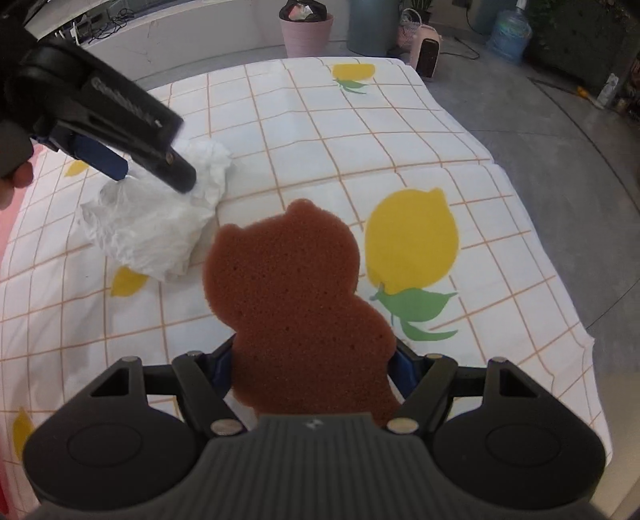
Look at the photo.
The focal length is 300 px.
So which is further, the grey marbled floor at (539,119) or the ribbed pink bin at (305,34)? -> grey marbled floor
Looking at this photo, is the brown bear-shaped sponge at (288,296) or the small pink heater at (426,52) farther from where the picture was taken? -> small pink heater
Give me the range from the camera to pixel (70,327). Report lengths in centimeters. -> 16.2
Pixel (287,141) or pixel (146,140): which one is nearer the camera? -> pixel (146,140)
